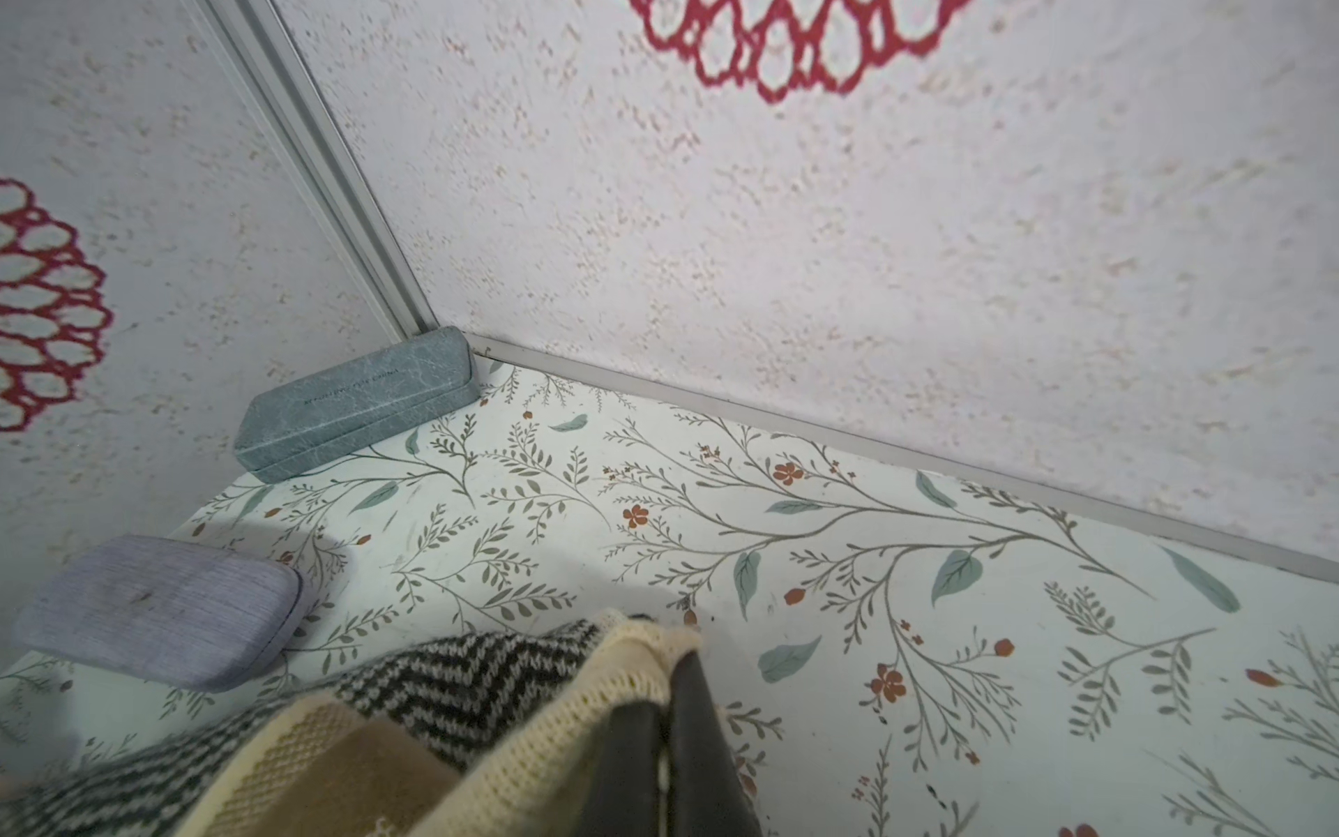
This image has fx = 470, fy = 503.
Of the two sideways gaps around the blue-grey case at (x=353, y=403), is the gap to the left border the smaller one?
yes
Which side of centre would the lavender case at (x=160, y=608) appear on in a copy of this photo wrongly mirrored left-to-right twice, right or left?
left
